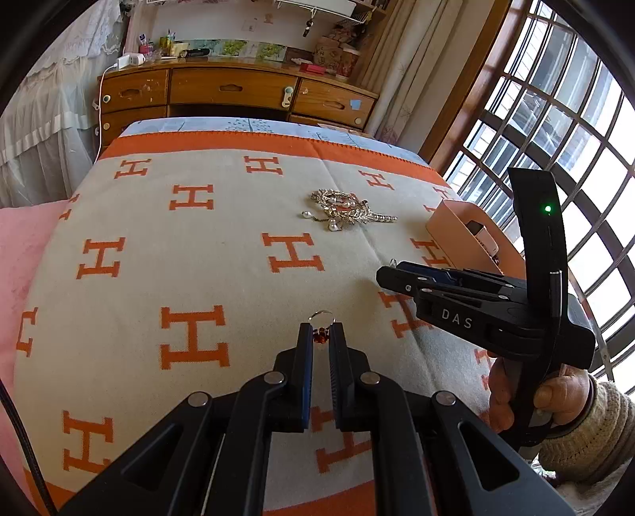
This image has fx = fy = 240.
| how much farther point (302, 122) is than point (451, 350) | 26.7 inches |
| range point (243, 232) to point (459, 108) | 35.7 inches |
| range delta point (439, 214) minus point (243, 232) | 3.0 inches |
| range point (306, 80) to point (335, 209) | 31.9 inches |
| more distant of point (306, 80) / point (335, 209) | point (306, 80) |
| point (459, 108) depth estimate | 24.7 inches |
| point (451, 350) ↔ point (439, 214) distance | 6.9 inches |
